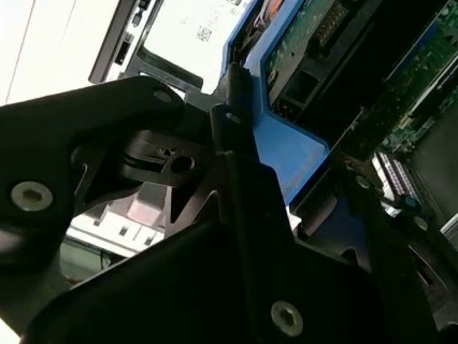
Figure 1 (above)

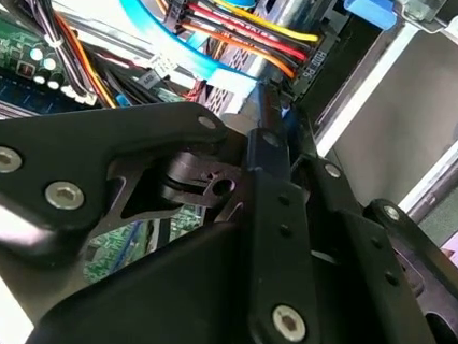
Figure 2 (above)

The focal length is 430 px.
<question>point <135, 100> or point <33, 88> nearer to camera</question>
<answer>point <135, 100></answer>
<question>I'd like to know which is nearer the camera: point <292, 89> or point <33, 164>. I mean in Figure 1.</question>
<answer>point <33, 164></answer>
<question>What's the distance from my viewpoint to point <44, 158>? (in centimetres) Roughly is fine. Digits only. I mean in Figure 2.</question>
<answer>8</answer>
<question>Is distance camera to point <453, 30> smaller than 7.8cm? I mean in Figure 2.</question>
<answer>No</answer>
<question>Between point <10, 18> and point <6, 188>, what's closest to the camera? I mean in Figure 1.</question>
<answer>point <6, 188></answer>
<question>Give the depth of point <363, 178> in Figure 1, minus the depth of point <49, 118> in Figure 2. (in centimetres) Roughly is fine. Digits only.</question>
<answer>5</answer>
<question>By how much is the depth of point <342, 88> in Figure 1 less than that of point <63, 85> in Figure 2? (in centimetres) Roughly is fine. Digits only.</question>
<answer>15</answer>
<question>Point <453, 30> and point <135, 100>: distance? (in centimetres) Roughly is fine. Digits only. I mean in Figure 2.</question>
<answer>17</answer>
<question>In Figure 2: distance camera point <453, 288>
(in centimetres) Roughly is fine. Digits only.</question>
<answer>10</answer>
